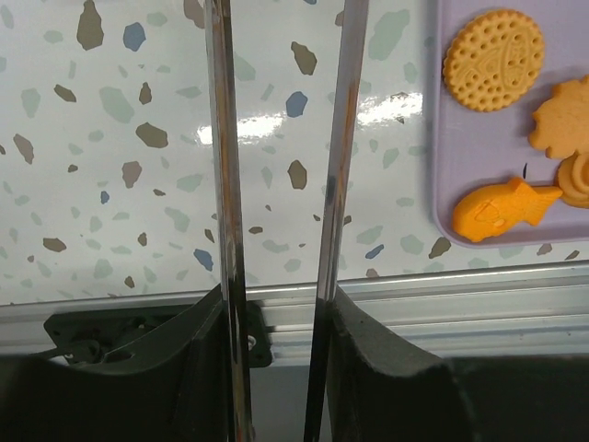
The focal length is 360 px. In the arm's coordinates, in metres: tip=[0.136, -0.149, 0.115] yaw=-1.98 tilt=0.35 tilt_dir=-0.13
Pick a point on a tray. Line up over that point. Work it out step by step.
Tray: at (481, 149)
Going straight down, the gripper lands at: (302, 184)
Gap right in the image: about 0.109 m
Gap up in the image: about 0.031 m
Image right, in the arm's axes = (cos(yaw), sin(yaw)) = (cos(-1.98), sin(-1.98)) = (-0.398, -0.917)
Image up, in the arm's axes = (-sin(yaw), cos(yaw)) = (0.917, -0.398)
Move = gap right * image right + gap up * image up = 0.109 * (-0.398, -0.917) + 0.031 * (0.917, -0.398) = (-0.015, -0.112) m
New position = tip + move = (0.136, -0.149) + (-0.015, -0.112) = (0.121, -0.261) m
Length of the move = sqrt((-0.015)^2 + (-0.112)^2) = 0.113 m
Lined up to begin with (within 0.02 m)? 0.113 >= 0.02, so no
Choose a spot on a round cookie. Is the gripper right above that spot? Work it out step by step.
Round cookie: at (493, 60)
Going straight down, the gripper lands at: (302, 184)
Gap right in the image: about 0.098 m
Gap up in the image: about 0.081 m
Image right, in the arm's axes = (cos(yaw), sin(yaw)) = (cos(-1.98), sin(-1.98)) = (-0.398, -0.917)
Image up, in the arm's axes = (-sin(yaw), cos(yaw)) = (0.917, -0.398)
Move = gap right * image right + gap up * image up = 0.098 * (-0.398, -0.917) + 0.081 * (0.917, -0.398) = (0.035, -0.122) m
New position = tip + move = (0.136, -0.149) + (0.035, -0.122) = (0.171, -0.271) m
Length of the move = sqrt(0.035^2 + (-0.122)^2) = 0.127 m
Lined up (within 0.02 m)? 0.127 >= 0.02, so no
